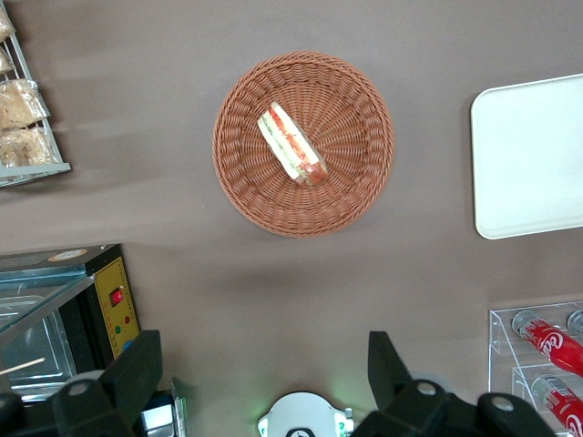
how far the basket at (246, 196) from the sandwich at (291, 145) approx. 13.7 centimeters
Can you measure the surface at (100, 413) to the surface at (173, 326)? approx. 67.0 centimeters
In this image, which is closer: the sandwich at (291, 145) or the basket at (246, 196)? the sandwich
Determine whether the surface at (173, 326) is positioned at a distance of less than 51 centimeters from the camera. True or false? false
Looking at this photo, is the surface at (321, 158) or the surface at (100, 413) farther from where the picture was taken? the surface at (321, 158)
